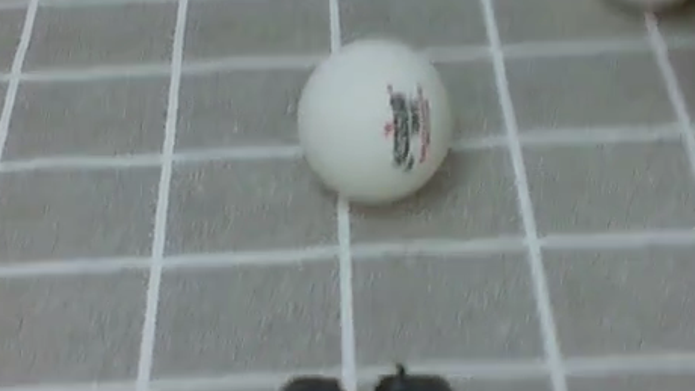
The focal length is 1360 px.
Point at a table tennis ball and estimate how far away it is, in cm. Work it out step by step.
Position in the image: (372, 110)
Opposite edges: (338, 50), (410, 194)
Apparent size = √((410 − 338)² + (194 − 50)²) = 161 px
Real size ≈ 4.2 cm
Depth = focal length × real size / apparent size = 1360 × 4.2 / 161 = 35.5 cm
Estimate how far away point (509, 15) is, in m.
0.418
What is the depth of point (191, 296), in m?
0.335
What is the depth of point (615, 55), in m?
0.401
